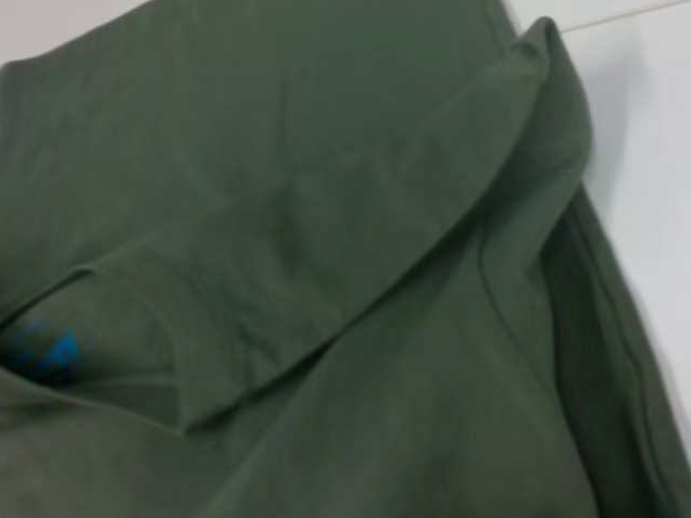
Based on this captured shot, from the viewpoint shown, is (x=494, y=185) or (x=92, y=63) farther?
(x=92, y=63)

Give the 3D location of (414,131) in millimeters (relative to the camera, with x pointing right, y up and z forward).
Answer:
(29, 53, 273)

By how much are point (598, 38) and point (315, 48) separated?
0.145 metres

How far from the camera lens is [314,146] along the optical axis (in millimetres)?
319

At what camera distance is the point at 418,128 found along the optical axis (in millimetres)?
272

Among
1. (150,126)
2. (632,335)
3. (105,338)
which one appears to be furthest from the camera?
(150,126)

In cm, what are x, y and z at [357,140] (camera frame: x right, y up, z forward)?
(0.6, 5.6, 31.0)

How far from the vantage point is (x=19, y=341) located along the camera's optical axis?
31.4cm

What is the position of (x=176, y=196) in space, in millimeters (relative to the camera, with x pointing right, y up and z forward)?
(-87, 32, 341)

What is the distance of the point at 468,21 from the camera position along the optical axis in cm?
31.9

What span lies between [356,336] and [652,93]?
0.149 meters

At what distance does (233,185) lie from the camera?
1.074 ft

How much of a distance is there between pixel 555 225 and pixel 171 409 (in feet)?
0.548

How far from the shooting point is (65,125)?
1.370 ft

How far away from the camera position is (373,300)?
25.7cm

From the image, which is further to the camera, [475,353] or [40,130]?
[40,130]

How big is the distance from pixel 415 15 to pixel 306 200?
0.120m

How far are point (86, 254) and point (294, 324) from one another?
5.63 inches

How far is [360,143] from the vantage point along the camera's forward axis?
12.12 inches

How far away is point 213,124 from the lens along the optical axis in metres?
0.359

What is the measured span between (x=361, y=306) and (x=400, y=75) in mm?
126

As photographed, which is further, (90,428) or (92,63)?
(92,63)

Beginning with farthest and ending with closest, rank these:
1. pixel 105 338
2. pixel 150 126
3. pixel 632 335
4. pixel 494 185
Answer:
pixel 150 126, pixel 105 338, pixel 494 185, pixel 632 335
